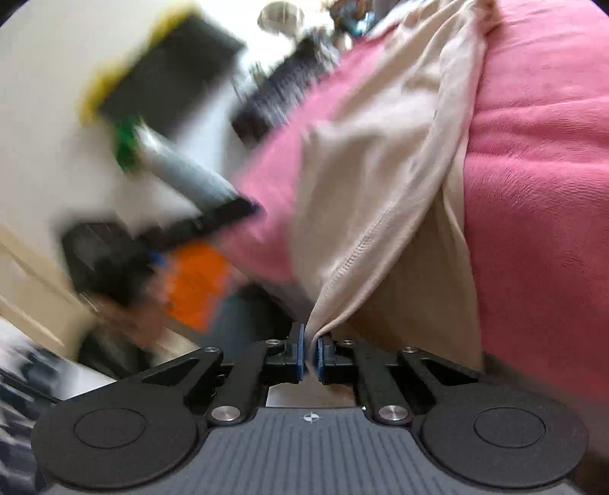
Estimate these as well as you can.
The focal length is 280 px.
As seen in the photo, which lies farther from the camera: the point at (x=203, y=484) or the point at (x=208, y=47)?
point at (x=208, y=47)
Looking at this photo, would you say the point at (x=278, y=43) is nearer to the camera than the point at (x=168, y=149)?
no
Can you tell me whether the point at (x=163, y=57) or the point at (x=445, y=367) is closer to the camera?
point at (x=445, y=367)
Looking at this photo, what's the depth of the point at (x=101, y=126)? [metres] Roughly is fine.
1.02
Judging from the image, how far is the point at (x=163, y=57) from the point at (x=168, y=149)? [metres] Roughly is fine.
0.63
